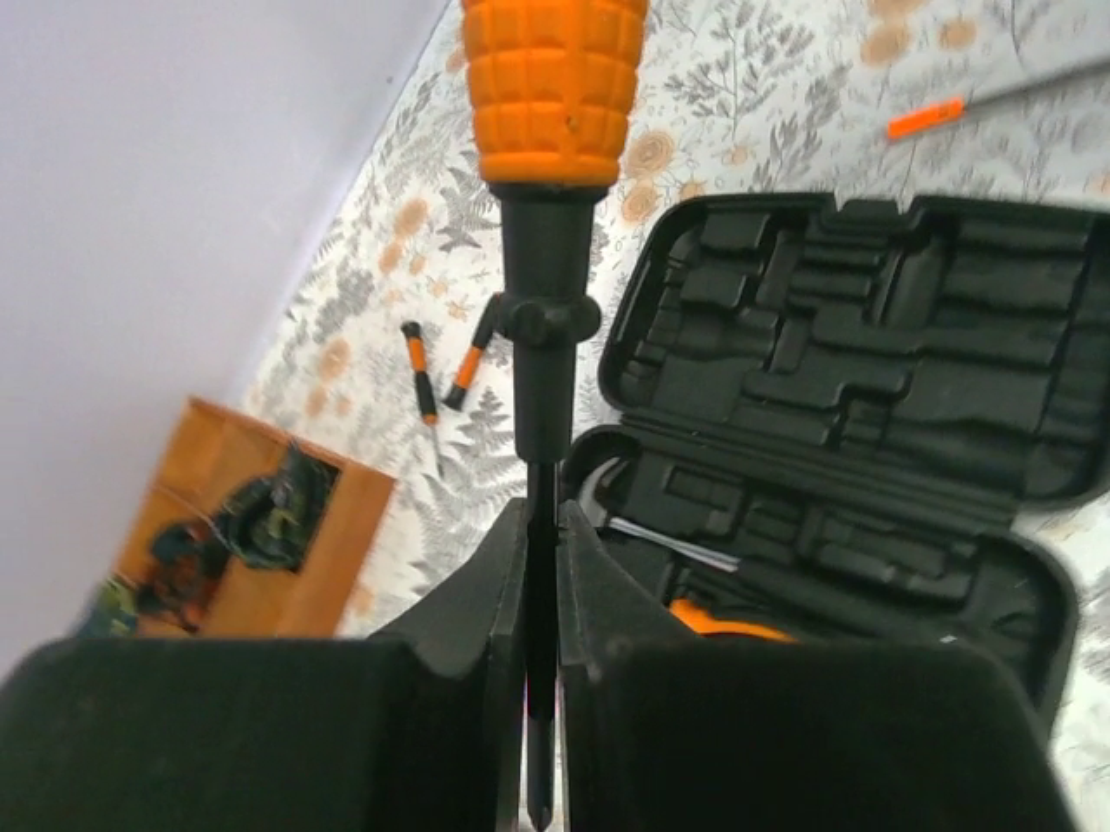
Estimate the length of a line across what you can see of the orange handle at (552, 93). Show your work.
Real size ≈ 2.2 cm
Edges: (470, 93), (633, 93)
Size in the image = 633 − 470 = 163 px
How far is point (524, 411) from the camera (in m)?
0.107
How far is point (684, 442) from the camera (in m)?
0.368
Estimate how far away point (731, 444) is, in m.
0.357
